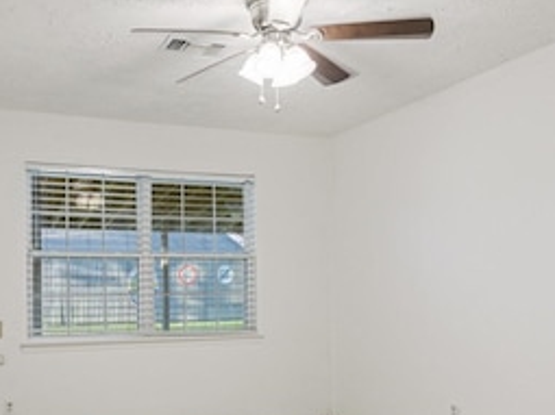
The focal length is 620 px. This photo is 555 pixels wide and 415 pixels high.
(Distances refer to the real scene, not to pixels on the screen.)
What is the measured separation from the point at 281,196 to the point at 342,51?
74.3 inches

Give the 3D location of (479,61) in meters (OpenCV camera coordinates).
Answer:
(1.09, -0.79, 3.82)

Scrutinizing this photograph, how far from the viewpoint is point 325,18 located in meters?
3.09

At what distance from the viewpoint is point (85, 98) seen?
4043mm

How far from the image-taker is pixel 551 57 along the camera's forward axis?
11.9 feet

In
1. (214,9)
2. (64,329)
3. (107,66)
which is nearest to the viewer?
(214,9)

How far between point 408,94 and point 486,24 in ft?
3.49

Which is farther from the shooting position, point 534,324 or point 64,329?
point 64,329

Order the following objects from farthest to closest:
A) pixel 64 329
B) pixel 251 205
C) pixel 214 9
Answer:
pixel 251 205 → pixel 64 329 → pixel 214 9

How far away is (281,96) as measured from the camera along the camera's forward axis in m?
4.23

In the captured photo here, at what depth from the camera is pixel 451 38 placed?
344cm

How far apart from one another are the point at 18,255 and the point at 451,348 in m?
2.95

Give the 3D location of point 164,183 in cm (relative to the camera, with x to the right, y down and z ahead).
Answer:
(-90, -17, 480)

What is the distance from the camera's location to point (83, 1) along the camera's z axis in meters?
2.73

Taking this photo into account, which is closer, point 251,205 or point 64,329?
point 64,329

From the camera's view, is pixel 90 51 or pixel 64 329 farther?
pixel 64 329

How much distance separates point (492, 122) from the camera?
3.94 m

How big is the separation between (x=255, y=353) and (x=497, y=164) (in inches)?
87.9

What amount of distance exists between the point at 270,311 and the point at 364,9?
2.67 m

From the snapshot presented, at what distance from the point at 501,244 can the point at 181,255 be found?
2265 millimetres

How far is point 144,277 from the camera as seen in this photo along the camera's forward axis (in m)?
4.63

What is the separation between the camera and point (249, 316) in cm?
501

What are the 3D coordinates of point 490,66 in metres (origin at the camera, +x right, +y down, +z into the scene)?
(1.17, -0.78, 3.90)
